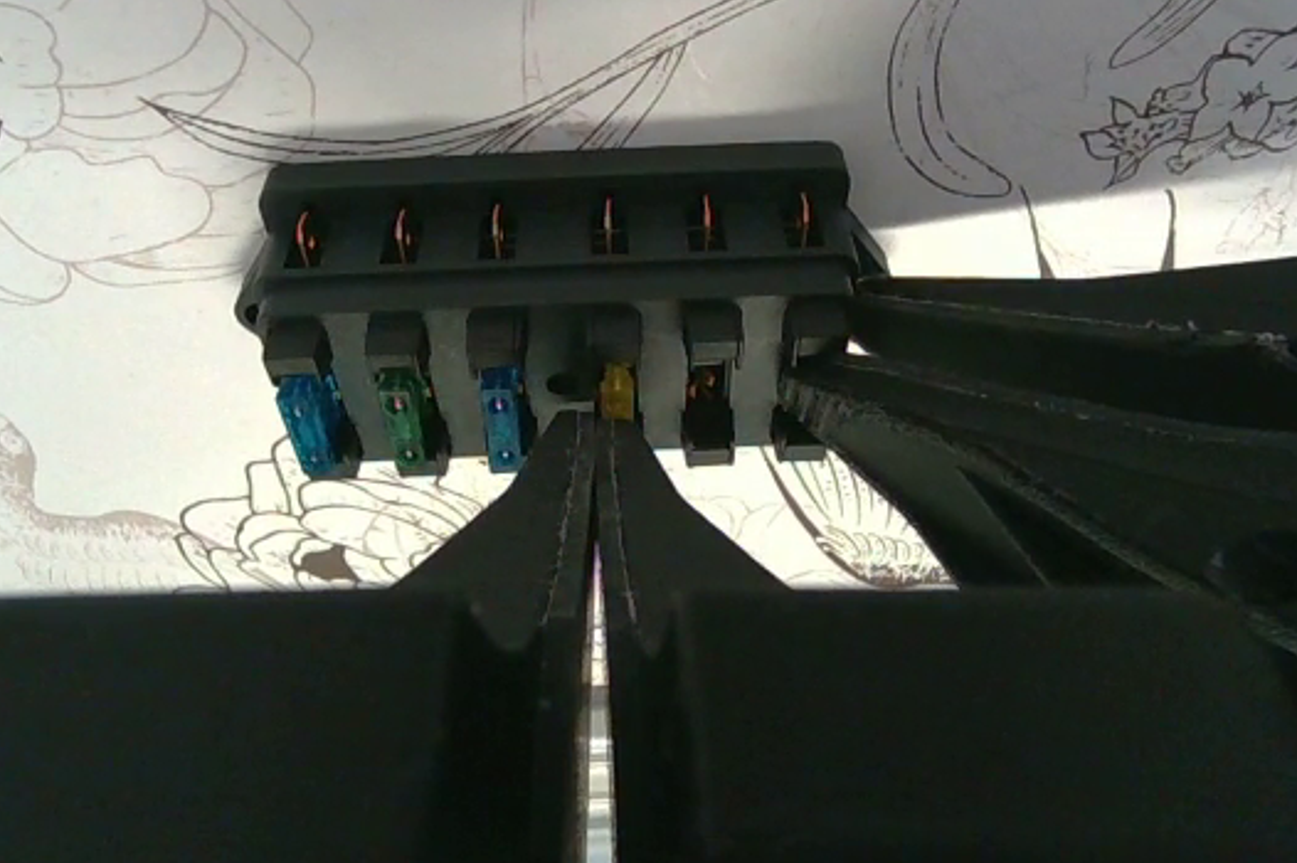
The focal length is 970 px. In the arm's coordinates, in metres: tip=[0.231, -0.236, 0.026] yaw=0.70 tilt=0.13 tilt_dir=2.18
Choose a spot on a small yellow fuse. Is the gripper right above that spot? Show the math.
Small yellow fuse: at (615, 388)
Going straight down, the gripper lands at: (568, 394)
Gap right in the image ≈ 0.008 m
Gap up in the image ≈ 0.006 m
Image right, in the arm's axes = (cos(yaw), sin(yaw)) = (cos(0.70), sin(0.70)) = (0.765, 0.644)
Image up, in the arm's axes = (-sin(yaw), cos(yaw)) = (-0.644, 0.765)
Move = gap right * image right + gap up * image up = 0.008 * (0.765, 0.644) + 0.006 * (-0.644, 0.765) = (0.002, 0.010) m
New position = tip + move = (0.231, -0.236) + (0.002, 0.010) = (0.233, -0.226) m
Length of the move = sqrt(0.002^2 + 0.010^2) = 0.010 m
Lined up (within 0.02 m)? 0.010 < 0.02, so yes
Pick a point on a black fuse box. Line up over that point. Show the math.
Black fuse box: at (558, 228)
Going straight down, the gripper lands at: (568, 394)
Gap right in the image ≈ -0.001 m
Gap up in the image ≈ 0.022 m
Image right, in the arm's axes = (cos(yaw), sin(yaw)) = (cos(0.70), sin(0.70)) = (0.765, 0.644)
Image up, in the arm's axes = (-sin(yaw), cos(yaw)) = (-0.644, 0.765)
Move = gap right * image right + gap up * image up = -0.001 * (0.765, 0.644) + 0.022 * (-0.644, 0.765) = (-0.015, 0.016) m
New position = tip + move = (0.231, -0.236) + (-0.015, 0.016) = (0.216, -0.220) m
Length of the move = sqrt((-0.015)^2 + 0.016^2) = 0.022 m
Lined up before moving (within 0.02 m)? 0.022 >= 0.02, so no
